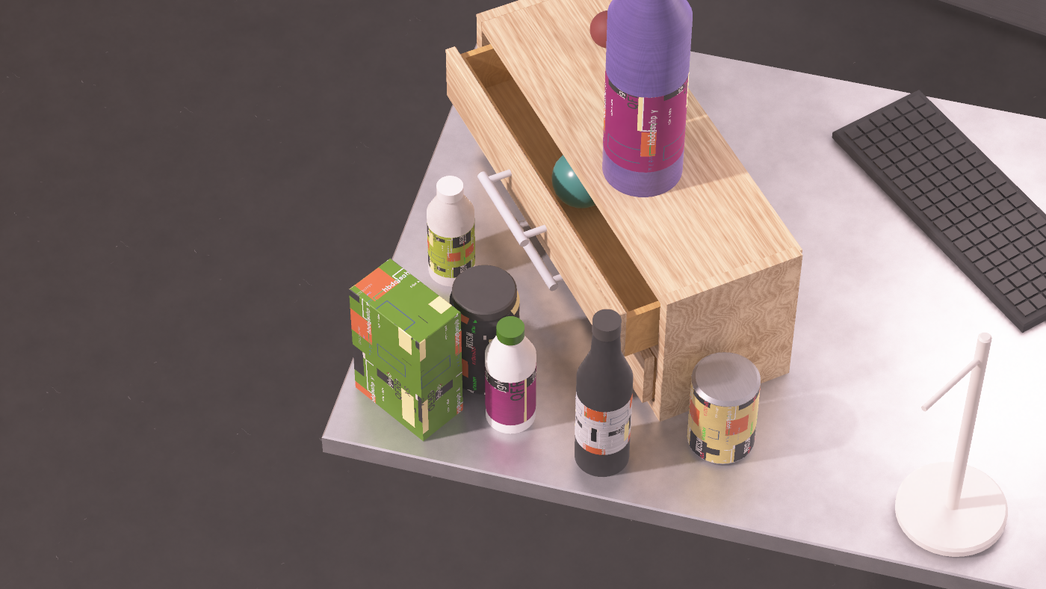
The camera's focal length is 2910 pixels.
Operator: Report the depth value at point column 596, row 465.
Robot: Its depth is about 3.13 metres.
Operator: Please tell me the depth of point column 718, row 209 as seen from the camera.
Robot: Looks like 3.13 metres.
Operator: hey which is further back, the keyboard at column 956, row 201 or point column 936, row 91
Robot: Point column 936, row 91 is the farther one.
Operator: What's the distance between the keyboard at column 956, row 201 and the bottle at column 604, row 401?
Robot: It's about 0.58 metres.
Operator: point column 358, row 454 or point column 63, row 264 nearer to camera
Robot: Point column 358, row 454 sits closer.
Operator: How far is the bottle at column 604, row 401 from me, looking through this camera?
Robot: Roughly 3.05 metres.
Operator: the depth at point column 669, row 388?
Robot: Point column 669, row 388 sits about 3.16 metres away.
